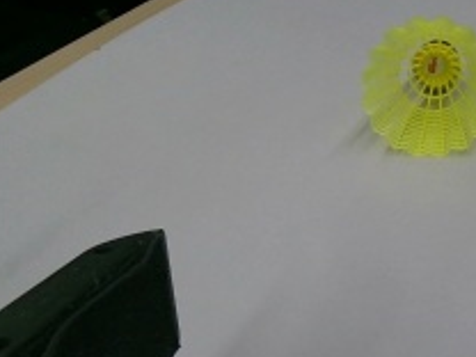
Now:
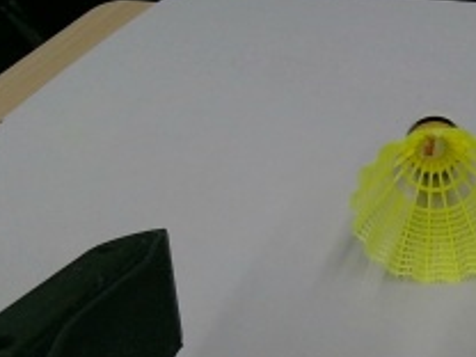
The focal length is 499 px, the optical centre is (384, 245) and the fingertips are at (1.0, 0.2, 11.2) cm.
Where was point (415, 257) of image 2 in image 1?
[411, 139]
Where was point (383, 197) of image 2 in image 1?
[390, 92]
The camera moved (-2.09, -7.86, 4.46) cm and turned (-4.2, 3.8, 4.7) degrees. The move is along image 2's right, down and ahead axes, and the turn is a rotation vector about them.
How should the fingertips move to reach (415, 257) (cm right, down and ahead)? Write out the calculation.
Match in image 1: (411, 139)
Lens distortion: small
Corrected for the turn = (411, 139) rotated by (4.2, -3.8, -4.7) degrees = (368, 100)
Shift in y = 100 − 257 = -157 px
Pixels from centre = 100 − 245 = -145 px
Depth = (focal length × move down − pixels from centre × move ahead) / shift = (499 × (-7.86) − (-145) × 4.46) / (-157) = (-3922.14 − (-646.7)) / (-157) = -3275.44 / (-157) = 20.9 cm
Right of the camera = (x − centre x) × depth / focal length = (415 − 384) × 20.9 / 499 = 1.3 cm
Down from the camera = (y − centre y) × depth / focal length = (257 − 245) × 20.9 / 499 = 0.5 cm
From the fingertips = (right, down, depth) − fingertips = (1.3, 0.5, 20.9) − (1.0, 0.2, 11.2) = (0.3, 0.3, 9.7) cm
Would closing now pinch that exact spot? no
